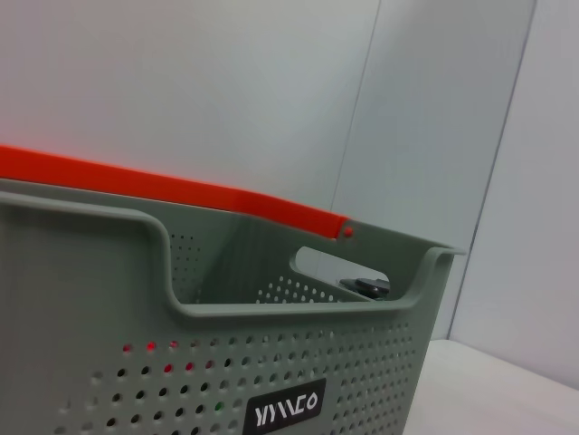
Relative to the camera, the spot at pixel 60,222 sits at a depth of 18.5 centimetres.
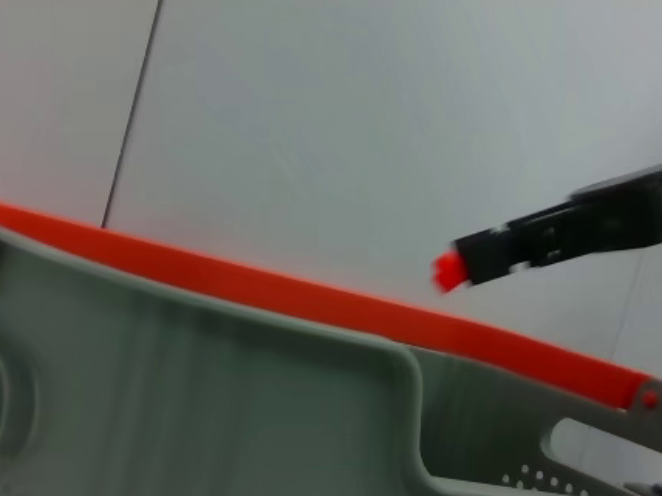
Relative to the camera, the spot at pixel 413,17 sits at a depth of 56.5 centimetres.
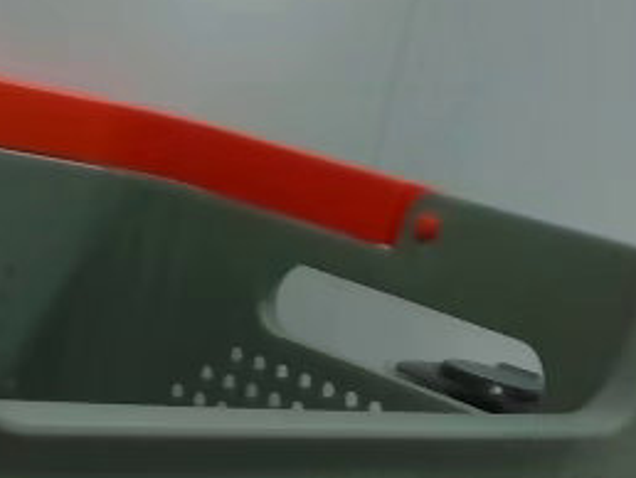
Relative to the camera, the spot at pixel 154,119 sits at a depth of 54.5 centimetres.
